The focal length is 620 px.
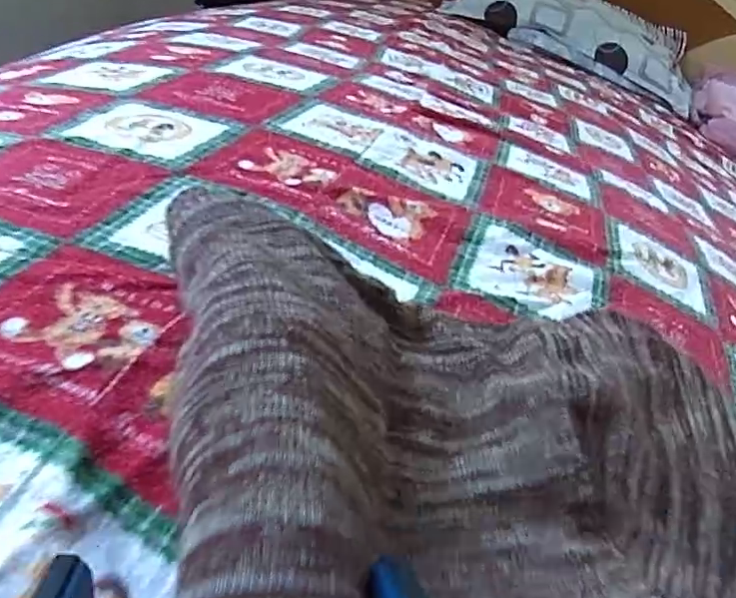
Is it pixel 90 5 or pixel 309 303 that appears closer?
pixel 309 303

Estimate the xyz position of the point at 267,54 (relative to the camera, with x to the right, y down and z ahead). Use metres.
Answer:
(-0.090, -0.253, 0.588)

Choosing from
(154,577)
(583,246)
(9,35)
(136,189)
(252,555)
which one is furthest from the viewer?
(9,35)

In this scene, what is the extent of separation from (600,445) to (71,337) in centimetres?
18.2

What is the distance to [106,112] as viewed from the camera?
377 mm

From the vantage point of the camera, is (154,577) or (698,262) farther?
(698,262)

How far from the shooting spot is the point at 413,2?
144.1 cm

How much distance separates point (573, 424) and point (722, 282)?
13.87 inches

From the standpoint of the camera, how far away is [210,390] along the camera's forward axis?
0.429 ft

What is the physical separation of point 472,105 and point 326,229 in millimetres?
419

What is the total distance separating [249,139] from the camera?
0.388 metres

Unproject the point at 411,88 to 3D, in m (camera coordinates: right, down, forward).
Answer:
(0.055, -0.228, 0.637)

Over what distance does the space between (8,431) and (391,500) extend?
115 millimetres

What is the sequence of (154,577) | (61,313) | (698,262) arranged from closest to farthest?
(154,577)
(61,313)
(698,262)

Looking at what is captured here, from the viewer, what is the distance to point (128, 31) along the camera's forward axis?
25.69 inches

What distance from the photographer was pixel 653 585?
0.496ft

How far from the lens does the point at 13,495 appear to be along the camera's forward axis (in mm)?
140

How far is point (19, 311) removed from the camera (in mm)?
200

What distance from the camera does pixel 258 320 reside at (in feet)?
0.481

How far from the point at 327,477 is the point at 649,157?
0.788 metres

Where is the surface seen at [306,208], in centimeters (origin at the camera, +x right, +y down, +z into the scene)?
(-3.2, -4.9, 33.0)

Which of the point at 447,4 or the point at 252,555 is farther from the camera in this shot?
the point at 447,4

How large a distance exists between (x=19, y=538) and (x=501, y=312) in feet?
0.782
